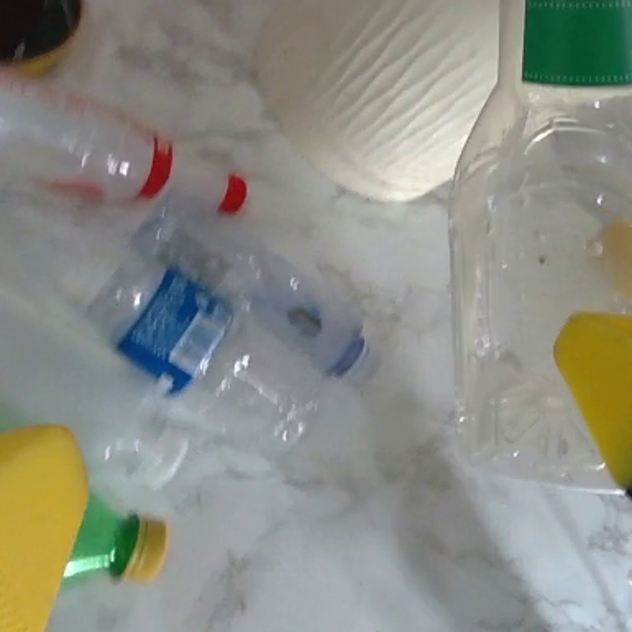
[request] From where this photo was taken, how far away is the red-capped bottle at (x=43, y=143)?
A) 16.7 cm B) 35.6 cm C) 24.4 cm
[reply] B) 35.6 cm
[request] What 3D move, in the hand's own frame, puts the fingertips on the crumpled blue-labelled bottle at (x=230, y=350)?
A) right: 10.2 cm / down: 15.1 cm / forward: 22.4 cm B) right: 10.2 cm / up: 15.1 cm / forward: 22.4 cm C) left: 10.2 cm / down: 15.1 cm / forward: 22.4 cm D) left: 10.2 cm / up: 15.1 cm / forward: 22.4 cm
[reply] C) left: 10.2 cm / down: 15.1 cm / forward: 22.4 cm
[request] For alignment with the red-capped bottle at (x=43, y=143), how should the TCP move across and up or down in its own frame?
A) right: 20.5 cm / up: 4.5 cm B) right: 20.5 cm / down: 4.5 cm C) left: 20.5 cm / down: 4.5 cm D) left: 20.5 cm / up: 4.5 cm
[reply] C) left: 20.5 cm / down: 4.5 cm
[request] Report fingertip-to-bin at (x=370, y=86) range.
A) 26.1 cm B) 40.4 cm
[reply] B) 40.4 cm
